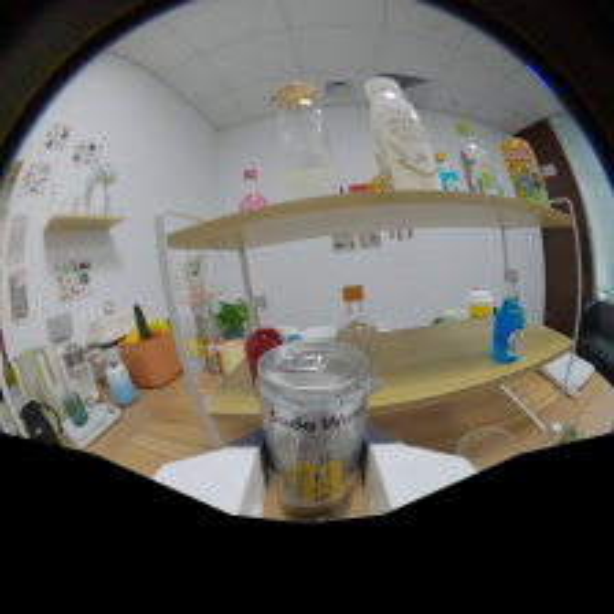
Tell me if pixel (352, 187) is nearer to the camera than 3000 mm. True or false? True.
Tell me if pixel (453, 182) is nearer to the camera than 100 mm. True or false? False.
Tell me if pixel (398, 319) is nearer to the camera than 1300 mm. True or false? False.
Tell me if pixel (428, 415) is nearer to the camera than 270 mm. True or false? False.
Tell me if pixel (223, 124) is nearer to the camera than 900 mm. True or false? False.
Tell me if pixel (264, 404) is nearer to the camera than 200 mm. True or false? True.
